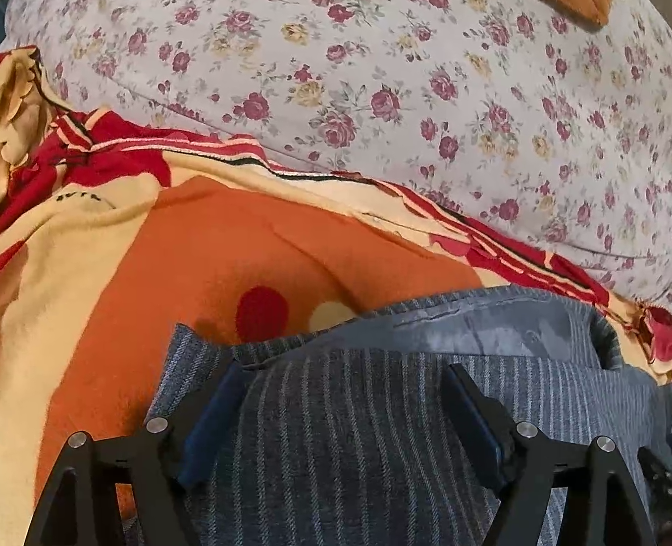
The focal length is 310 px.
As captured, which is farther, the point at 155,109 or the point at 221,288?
the point at 155,109

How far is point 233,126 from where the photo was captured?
239 mm

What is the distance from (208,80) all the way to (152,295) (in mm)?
207

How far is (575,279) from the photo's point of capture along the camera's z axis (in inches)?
11.21

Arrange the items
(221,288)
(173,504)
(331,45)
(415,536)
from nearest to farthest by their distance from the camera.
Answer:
(173,504) → (415,536) → (221,288) → (331,45)

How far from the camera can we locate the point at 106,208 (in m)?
0.151

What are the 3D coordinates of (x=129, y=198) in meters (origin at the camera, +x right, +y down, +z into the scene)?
(-0.138, -0.052, 0.166)

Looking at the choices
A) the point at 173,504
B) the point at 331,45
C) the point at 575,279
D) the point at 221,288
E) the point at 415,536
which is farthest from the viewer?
the point at 575,279

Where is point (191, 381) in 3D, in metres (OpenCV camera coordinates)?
(-0.054, 0.040, 0.099)

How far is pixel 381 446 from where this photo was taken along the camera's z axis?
0.096 meters

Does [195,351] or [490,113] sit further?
[490,113]

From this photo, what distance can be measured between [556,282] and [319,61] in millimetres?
322

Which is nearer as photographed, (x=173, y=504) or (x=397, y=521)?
(x=173, y=504)

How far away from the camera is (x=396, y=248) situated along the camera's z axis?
0.216 m

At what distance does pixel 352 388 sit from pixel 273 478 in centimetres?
4.7

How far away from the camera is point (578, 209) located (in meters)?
0.266

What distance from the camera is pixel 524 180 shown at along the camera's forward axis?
0.256 meters

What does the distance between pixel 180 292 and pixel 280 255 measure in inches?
2.44

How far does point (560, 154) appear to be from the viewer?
247 mm

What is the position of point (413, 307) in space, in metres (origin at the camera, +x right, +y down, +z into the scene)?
(0.036, 0.016, 0.141)

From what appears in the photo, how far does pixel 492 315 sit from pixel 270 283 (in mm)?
117

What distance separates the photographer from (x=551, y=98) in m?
0.235

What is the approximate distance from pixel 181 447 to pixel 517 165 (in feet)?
1.075
